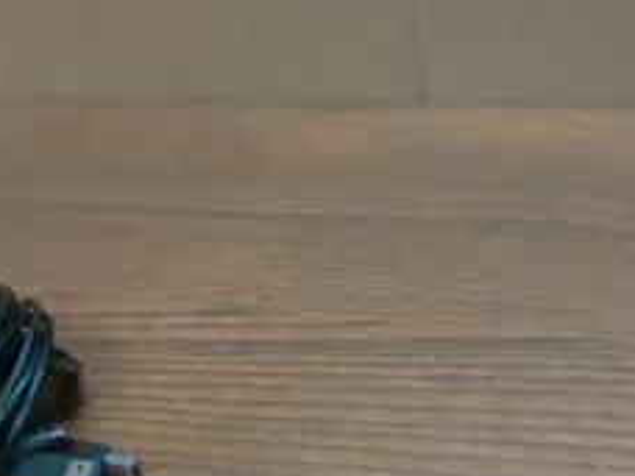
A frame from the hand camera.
How much is the distance from the spot at (371, 405) to the spot at (76, 435), in inches? Answer in a sentence.
Answer:
The Euclidean distance from the spot at (371, 405) to the spot at (76, 435) measures 4.9 in.
The spot at (129, 215) vs the spot at (76, 435): is the first one nearer the camera? (yes/no)
Answer:
no
Depth of the spot at (405, 413) from the viewer, in inches? Answer in a sentence.
Answer:
The estimated depth of the spot at (405, 413) from the camera is 14.8 in.
camera distance: the spot at (84, 6) less than the spot at (371, 405)? (yes/no)
Answer:
no
Which one is more distant from the lens: the spot at (433, 218) or the spot at (563, 112)? Answer in a sentence.
Answer:
Checking the spot at (433, 218) against the spot at (563, 112), the farther from the camera turns out to be the spot at (563, 112).
What's the straight distance from the spot at (84, 6) over to the spot at (433, 218), in inches? Answer in a sentence.
Answer:
The real-world distance between the spot at (84, 6) and the spot at (433, 218) is approximately 14.1 in.
